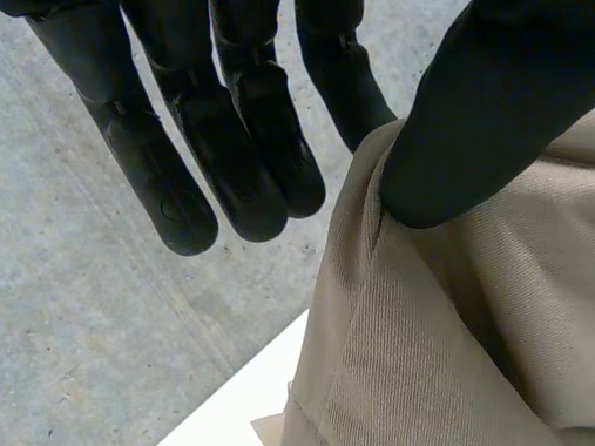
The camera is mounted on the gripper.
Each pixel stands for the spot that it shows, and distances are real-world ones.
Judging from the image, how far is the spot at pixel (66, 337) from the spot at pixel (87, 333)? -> approx. 2.3 cm
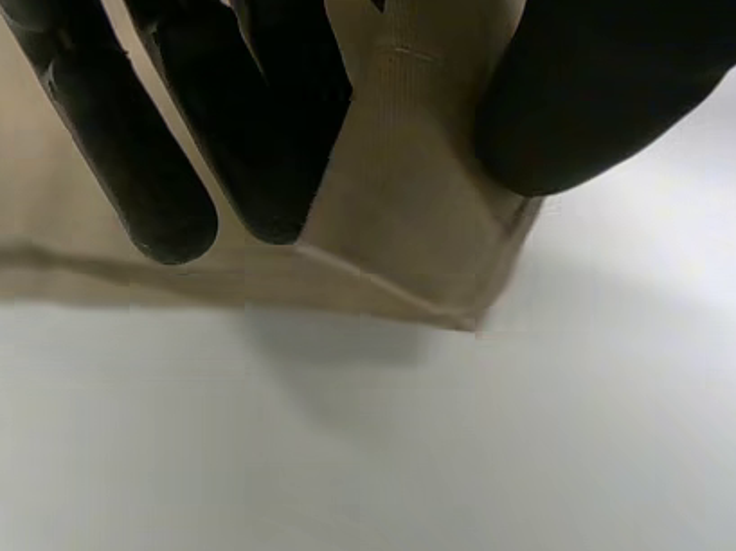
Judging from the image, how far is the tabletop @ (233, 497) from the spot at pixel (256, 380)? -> approx. 4.3 cm
